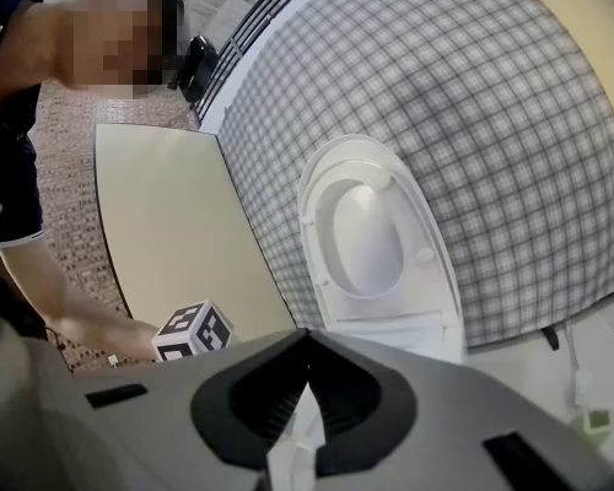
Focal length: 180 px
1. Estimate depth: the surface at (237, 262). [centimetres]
Approximately 111.8 cm.
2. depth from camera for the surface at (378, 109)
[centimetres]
Estimated at 53.1 cm.
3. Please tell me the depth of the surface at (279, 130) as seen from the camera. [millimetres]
Maybe 821 mm.
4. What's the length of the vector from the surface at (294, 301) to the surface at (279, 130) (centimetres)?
Close to 102.4 cm.
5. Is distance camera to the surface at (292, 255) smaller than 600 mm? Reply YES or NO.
NO
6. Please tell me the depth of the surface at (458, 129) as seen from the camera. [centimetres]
It's about 42.0 cm away.
